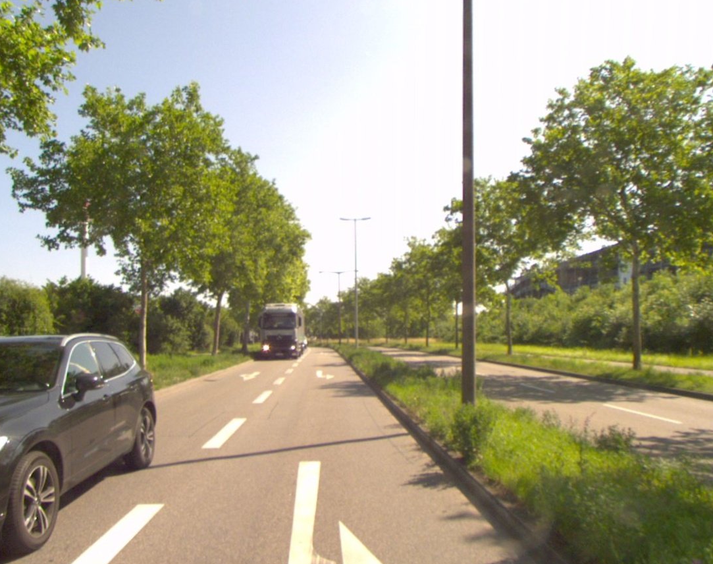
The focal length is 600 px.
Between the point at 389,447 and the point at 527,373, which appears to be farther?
the point at 527,373

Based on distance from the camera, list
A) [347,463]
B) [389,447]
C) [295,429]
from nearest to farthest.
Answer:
[347,463], [389,447], [295,429]

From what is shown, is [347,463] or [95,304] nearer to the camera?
[347,463]

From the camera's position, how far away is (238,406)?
47.1 ft

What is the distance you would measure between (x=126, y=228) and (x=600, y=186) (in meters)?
15.3

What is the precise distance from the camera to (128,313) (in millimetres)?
42133

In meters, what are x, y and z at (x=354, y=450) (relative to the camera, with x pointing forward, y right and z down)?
(8.54, -0.09, 2.47)

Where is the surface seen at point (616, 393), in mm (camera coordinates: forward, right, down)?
(17918, 7409, 3316)

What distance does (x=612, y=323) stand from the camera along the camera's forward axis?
48.0 meters

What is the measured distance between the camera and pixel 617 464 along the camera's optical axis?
259 inches

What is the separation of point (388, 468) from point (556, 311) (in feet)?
197

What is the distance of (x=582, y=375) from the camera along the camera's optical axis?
22.8m

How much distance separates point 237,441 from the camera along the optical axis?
9346 mm

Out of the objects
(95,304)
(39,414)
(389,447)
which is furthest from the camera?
(95,304)

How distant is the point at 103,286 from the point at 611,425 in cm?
3211

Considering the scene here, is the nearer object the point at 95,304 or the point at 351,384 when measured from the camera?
the point at 351,384

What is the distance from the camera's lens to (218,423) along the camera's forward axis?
1155 cm

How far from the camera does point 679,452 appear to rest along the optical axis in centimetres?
890

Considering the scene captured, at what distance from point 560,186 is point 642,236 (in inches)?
131

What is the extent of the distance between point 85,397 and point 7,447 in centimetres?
107

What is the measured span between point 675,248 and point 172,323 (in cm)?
4421

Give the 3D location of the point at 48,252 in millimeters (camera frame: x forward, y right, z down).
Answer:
(19706, -10601, -975)

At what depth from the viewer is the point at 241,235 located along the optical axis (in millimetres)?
32463
